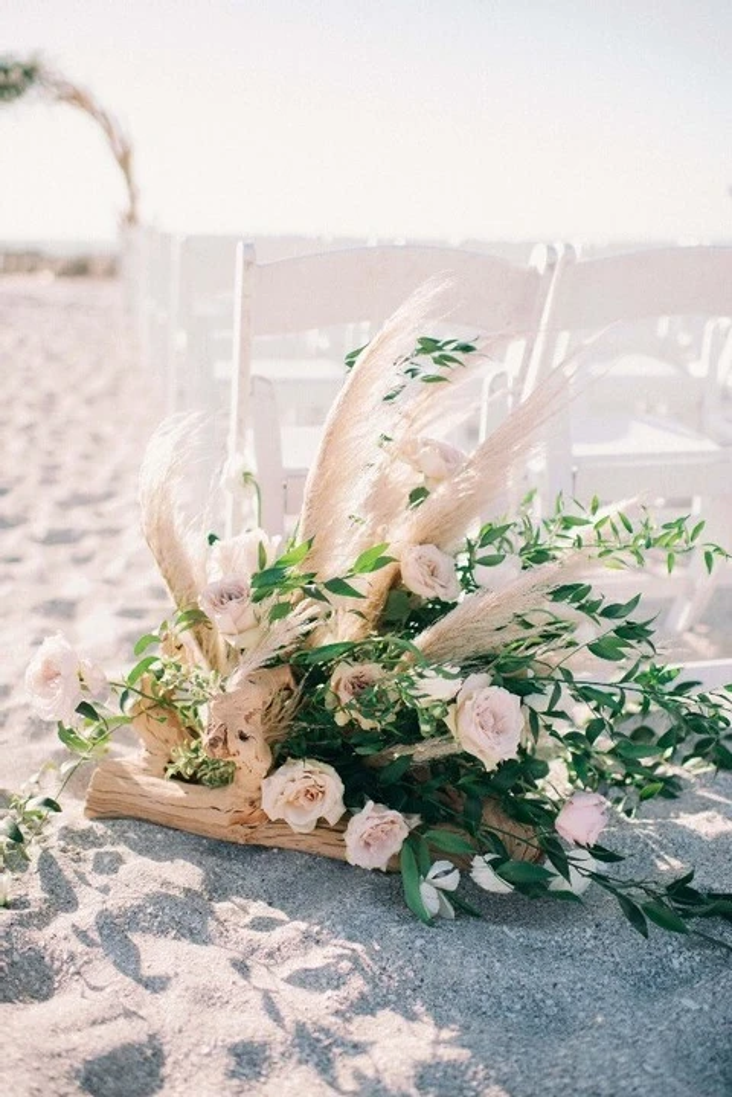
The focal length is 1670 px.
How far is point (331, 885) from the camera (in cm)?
165.4
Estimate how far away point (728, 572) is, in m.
2.386
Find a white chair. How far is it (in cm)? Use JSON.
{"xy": [360, 314], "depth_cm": 201.4}
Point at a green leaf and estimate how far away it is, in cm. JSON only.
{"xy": [412, 884], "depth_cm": 156.8}
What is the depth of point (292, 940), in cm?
155.7
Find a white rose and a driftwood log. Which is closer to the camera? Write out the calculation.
White rose: pixel (487, 721), depth: about 154.8 cm
Driftwood log: pixel (226, 800), depth: about 170.6 cm
Depths: 154.8 < 170.6
Closer: white rose
